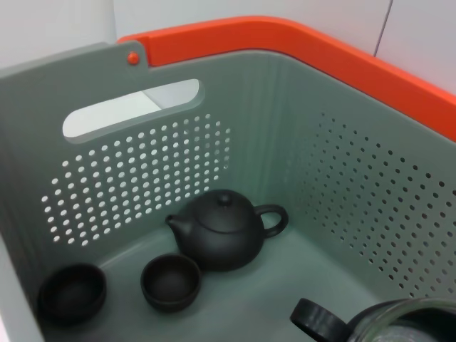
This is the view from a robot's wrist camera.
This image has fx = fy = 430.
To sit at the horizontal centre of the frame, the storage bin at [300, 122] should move left.
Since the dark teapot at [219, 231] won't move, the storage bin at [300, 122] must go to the left in the image to meet it.
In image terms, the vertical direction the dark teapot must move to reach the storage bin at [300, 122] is up.
